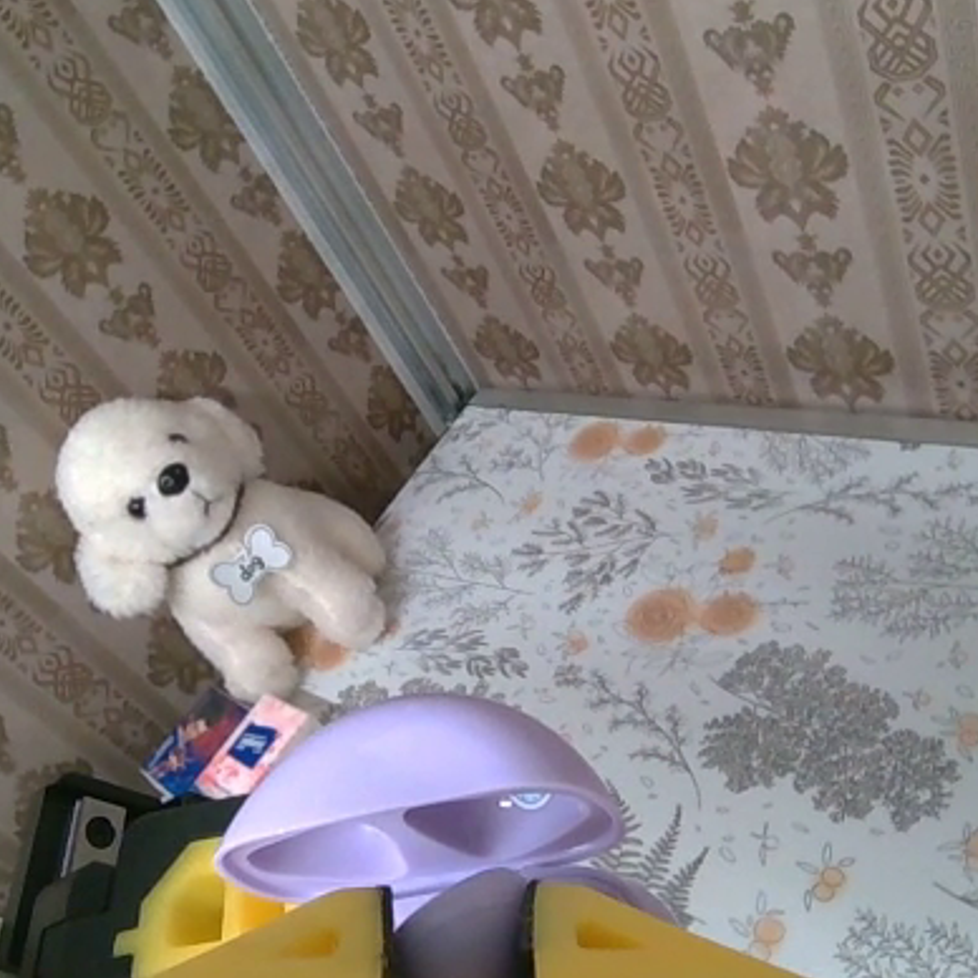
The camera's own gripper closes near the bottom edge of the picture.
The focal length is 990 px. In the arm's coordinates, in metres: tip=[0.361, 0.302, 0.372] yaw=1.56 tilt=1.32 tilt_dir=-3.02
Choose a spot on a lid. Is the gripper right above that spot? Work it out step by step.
Lid: at (414, 805)
Going straight down, the gripper lands at: (455, 938)
Gap right in the image ≈ -0.002 m
Gap up in the image ≈ 0.013 m
Image right, in the arm's axes = (cos(yaw), sin(yaw)) = (cos(1.56), sin(1.56)) = (0.011, 1.000)
Image up, in the arm's axes = (-sin(yaw), cos(yaw)) = (-1.000, 0.011)
Move = gap right × image right + gap up × image up = -0.002 × (0.011, 1.000) + 0.013 × (-1.000, 0.011) = (-0.013, -0.002) m
Goal = tip + move = (0.361, 0.302) + (-0.013, -0.002) = (0.348, 0.300) m
Length of the move = √((-0.013)² + (-0.002)²) = 0.013 m
Lined up (within 0.02 m)? 0.013 < 0.02, so yes
